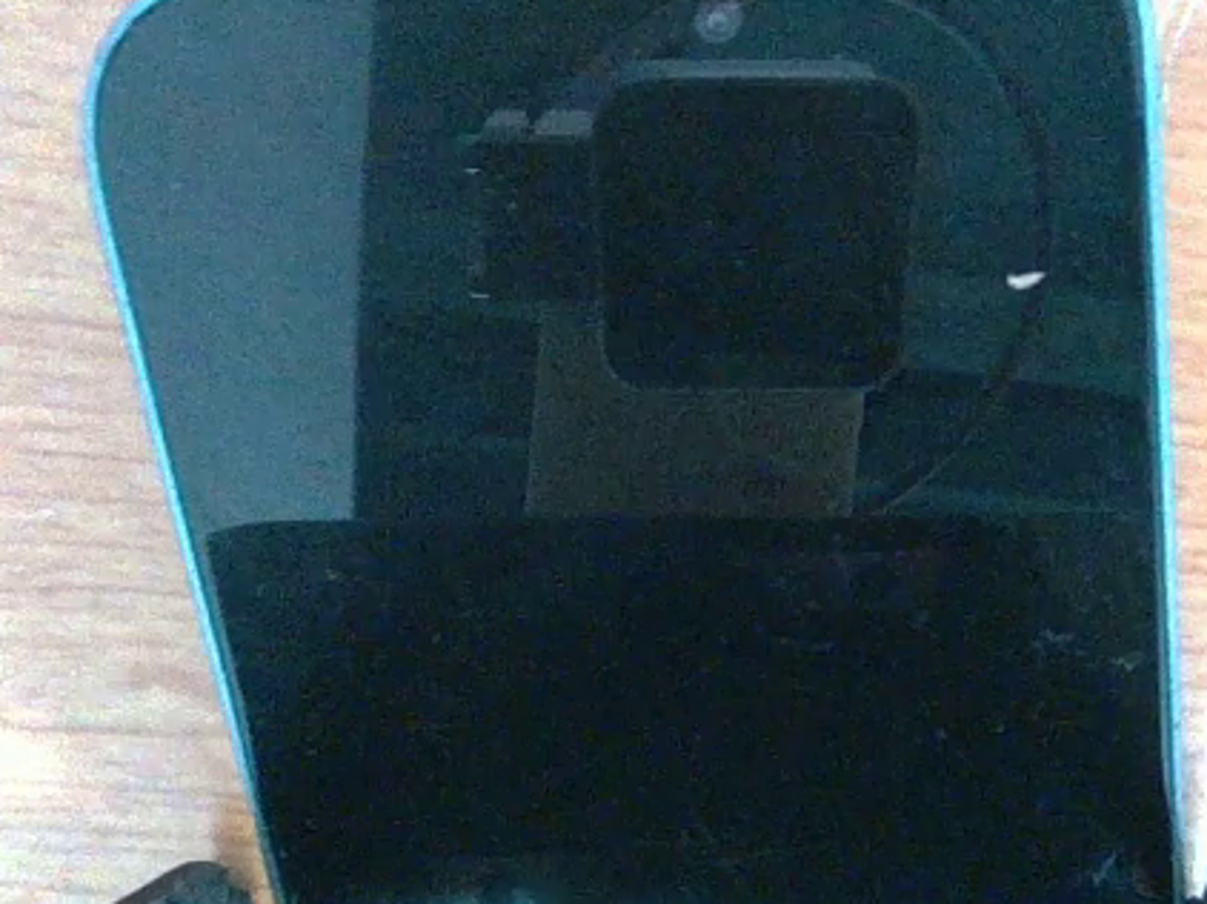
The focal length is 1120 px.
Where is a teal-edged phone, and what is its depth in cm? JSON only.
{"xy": [659, 404], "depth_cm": 8.2}
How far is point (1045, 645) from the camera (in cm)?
8.5
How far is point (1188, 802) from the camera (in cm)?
9.7
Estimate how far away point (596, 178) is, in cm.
7.8
